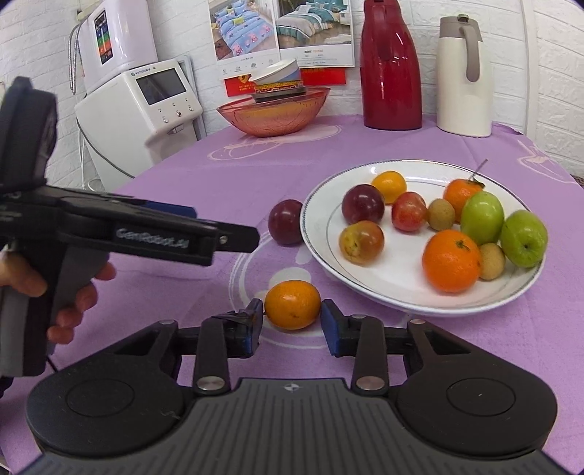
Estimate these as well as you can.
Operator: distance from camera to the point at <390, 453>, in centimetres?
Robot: 3.5 centimetres
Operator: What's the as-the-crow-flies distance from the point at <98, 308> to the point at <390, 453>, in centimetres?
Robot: 26.0 centimetres
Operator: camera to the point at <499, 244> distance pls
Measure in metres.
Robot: 0.160 metres
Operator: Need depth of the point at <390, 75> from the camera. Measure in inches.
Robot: 17.5 inches
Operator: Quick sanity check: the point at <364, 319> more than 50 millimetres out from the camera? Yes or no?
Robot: Yes
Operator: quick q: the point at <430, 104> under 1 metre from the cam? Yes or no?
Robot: Yes
